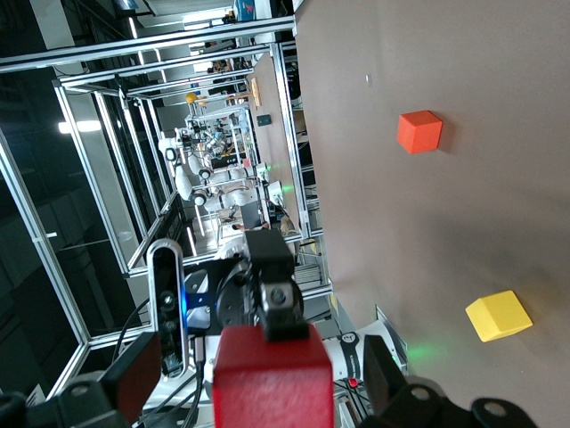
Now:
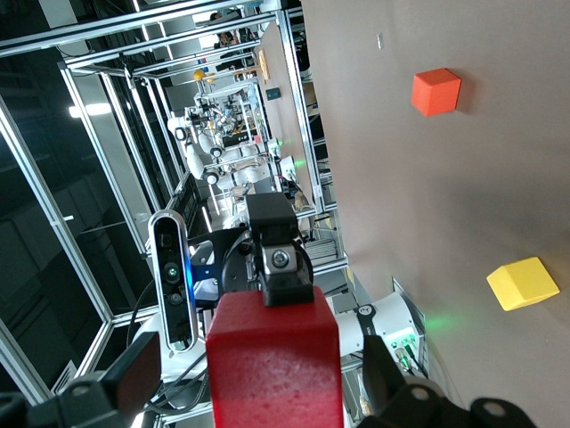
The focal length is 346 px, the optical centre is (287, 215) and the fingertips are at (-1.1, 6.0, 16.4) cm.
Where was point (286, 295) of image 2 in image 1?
[283, 331]
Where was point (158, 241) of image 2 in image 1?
[157, 270]
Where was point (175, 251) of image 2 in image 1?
[172, 281]
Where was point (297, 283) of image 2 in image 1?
[292, 320]
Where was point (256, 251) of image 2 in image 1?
[256, 287]
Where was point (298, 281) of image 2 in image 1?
[294, 317]
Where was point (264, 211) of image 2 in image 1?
[264, 249]
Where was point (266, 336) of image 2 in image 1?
[266, 371]
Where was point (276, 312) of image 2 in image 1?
[275, 348]
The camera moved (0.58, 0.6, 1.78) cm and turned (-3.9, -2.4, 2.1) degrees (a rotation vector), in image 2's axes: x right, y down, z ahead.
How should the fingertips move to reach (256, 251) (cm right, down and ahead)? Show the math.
In image 1: (256, 287)
Lens distortion: small, but the point shifts too little to triangulate reliably
Estimated depth ≈ 19.8 cm
Right of the camera = (x − centre x) × depth / focal length = (256 − 287) × 19.8 / 346 = -1.8 cm
Down from the camera = (y − centre y) × depth / focal length = (251 − 215) × 19.8 / 346 = 2.1 cm
Offset = (right, down, depth) − fingertips = (-1.8, 2.1, 19.8) − (-1.1, 6.0, 16.4) = (-0.7, -3.9, 3.4) cm
Is that point where the fingertips would close? no
